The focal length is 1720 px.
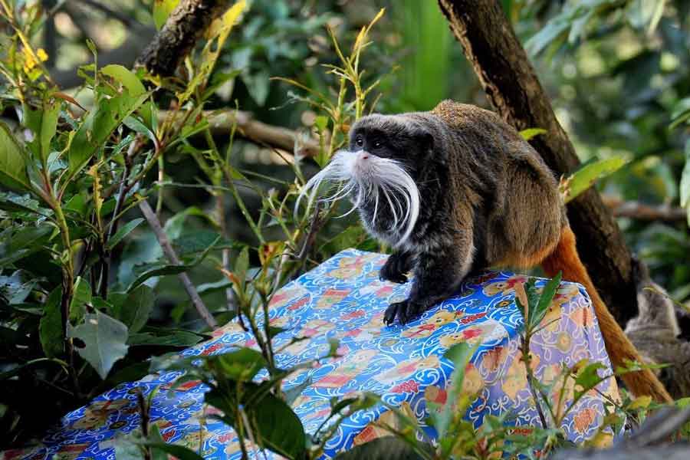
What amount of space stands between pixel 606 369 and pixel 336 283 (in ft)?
3.40

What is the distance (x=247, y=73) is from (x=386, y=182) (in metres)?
4.42

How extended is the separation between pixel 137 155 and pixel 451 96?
614 centimetres

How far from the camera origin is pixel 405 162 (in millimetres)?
4297

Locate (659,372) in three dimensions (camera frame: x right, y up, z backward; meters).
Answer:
(1.02, -0.46, -5.59)

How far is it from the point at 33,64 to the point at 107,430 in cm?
114

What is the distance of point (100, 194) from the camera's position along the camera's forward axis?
3846 mm

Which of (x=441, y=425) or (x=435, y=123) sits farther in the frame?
(x=435, y=123)

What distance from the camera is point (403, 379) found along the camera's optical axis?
3266 millimetres

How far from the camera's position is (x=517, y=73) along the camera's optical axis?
17.6ft

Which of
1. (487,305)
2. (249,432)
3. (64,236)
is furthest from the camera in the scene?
(487,305)

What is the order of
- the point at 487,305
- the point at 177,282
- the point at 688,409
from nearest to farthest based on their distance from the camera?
the point at 688,409
the point at 487,305
the point at 177,282

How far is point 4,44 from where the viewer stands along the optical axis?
406 cm

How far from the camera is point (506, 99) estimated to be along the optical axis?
5.54 m

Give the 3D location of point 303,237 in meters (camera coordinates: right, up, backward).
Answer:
(-0.13, -0.02, -5.40)

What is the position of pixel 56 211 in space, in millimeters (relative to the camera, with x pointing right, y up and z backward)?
(-522, 34, -3111)

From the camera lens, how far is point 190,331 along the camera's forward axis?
408cm

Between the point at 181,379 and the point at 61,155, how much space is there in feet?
3.47

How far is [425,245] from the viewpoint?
14.3 ft

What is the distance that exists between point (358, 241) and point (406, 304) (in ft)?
4.80

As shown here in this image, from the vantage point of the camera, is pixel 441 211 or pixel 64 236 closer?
pixel 64 236

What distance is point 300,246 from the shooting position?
5.24 meters

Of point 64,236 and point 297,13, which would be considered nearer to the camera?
point 64,236
